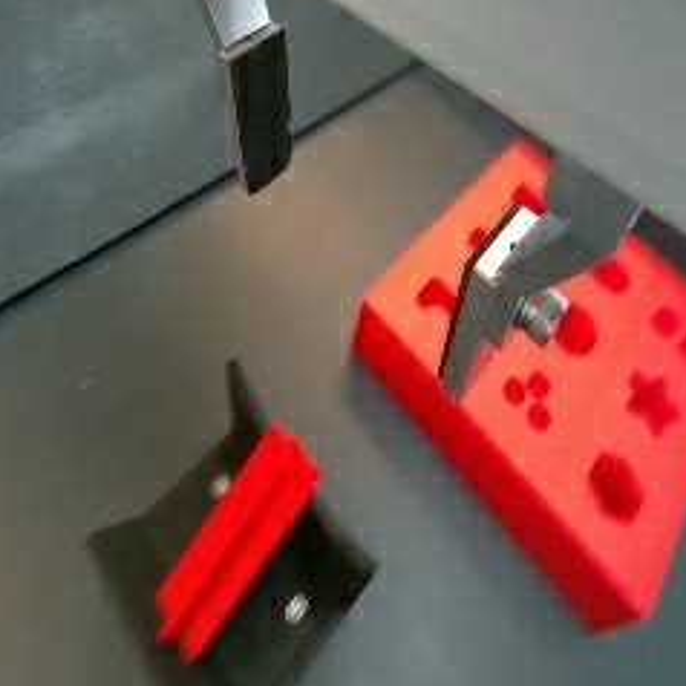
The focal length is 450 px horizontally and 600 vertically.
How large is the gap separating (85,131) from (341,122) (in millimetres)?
252

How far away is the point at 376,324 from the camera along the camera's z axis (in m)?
0.331

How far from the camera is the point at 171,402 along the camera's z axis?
0.323 m

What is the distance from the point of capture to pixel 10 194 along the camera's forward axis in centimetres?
32.4

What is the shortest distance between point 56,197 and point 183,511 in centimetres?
21.2

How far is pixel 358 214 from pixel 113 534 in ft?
0.952

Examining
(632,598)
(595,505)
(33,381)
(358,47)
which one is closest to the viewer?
(632,598)

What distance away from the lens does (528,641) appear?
29.5 cm

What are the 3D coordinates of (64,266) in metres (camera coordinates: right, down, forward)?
(-0.220, -0.045, 0.348)

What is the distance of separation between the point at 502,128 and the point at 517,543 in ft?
1.215

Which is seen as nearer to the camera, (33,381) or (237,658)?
(237,658)

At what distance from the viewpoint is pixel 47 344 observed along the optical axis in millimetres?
325

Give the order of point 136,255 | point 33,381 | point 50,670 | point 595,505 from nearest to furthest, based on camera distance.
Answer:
1. point 50,670
2. point 595,505
3. point 33,381
4. point 136,255

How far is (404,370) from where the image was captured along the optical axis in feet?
1.084

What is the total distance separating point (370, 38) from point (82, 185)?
1.093 feet

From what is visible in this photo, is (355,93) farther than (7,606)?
Yes

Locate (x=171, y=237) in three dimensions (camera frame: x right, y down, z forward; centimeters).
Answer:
(-14.9, -6.8, 38.5)

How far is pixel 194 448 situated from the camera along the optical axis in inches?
12.26

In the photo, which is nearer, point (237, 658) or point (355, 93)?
point (237, 658)

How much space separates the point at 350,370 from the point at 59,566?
8.59 inches

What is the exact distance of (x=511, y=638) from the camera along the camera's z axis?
294 mm

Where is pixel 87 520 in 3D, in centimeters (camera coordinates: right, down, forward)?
(-16.2, 8.5, 28.0)

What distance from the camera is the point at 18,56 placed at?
1.059ft
